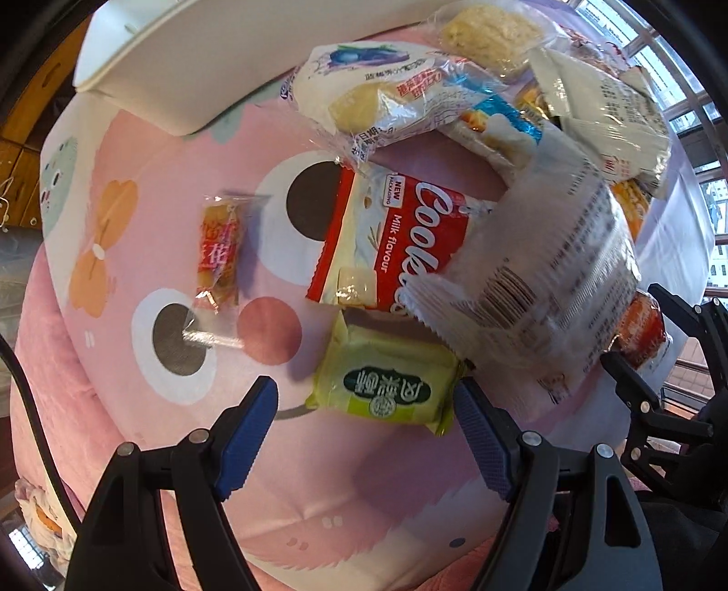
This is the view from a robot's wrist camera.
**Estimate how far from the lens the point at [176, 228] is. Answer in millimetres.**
128 mm

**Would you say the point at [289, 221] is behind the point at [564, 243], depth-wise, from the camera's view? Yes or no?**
Yes

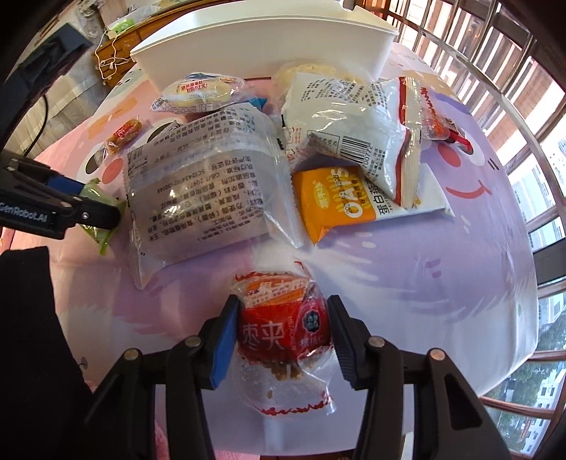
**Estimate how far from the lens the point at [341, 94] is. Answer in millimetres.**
101 mm

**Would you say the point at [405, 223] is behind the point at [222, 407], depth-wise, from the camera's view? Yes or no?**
Yes

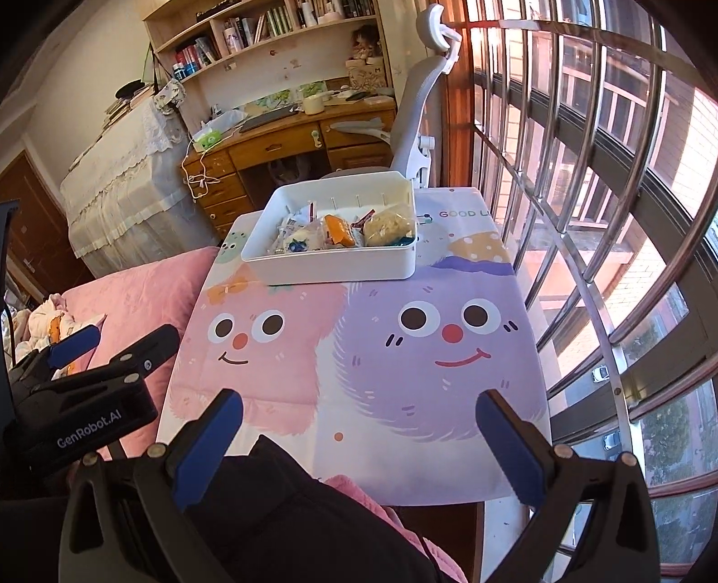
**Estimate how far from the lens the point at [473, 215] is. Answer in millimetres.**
561 mm

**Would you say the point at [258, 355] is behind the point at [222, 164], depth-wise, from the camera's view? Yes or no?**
No

